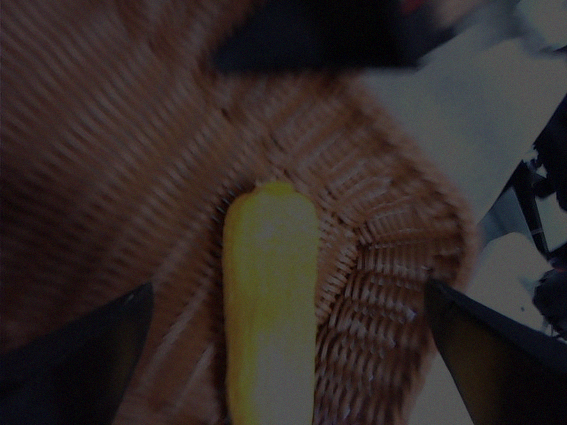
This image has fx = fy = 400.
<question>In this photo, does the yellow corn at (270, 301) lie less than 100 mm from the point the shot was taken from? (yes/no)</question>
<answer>No</answer>
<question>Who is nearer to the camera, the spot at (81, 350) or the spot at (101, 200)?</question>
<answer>The spot at (81, 350)</answer>
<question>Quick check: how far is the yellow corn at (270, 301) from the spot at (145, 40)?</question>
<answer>About 148 mm</answer>
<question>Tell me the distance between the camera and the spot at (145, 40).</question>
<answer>About 209 mm</answer>
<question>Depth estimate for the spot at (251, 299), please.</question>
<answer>About 194 mm</answer>
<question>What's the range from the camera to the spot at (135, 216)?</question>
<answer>About 196 mm</answer>
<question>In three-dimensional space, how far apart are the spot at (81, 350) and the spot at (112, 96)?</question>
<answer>About 164 mm</answer>
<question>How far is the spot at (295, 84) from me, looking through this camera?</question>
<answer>About 215 mm</answer>
